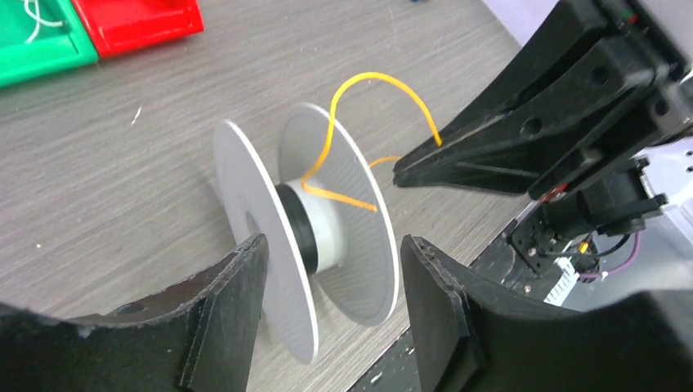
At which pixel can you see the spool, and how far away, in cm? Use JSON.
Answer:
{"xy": [359, 260], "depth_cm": 26.3}

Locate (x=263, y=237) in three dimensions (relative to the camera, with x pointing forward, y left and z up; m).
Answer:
(0.139, 0.033, -0.016)

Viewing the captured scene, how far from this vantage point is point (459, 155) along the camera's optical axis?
0.187 m

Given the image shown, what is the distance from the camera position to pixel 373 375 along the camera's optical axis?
1.231 ft

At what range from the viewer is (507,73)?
17.5 centimetres

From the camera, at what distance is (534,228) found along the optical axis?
1.696 ft

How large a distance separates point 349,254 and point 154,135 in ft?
0.882

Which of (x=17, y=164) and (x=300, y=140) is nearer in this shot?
(x=300, y=140)

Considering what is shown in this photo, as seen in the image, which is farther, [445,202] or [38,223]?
[445,202]

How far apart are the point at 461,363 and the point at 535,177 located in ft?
0.503

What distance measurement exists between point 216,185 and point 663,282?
719mm

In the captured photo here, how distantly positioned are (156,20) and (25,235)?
0.257m

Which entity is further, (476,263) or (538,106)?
(476,263)

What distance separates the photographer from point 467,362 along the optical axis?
0.245 feet

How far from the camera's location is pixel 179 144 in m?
0.395

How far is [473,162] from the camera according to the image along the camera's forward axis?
0.650 ft

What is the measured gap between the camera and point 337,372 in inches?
14.40

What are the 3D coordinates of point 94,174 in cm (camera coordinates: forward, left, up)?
(35.4, 25.5, 2.3)
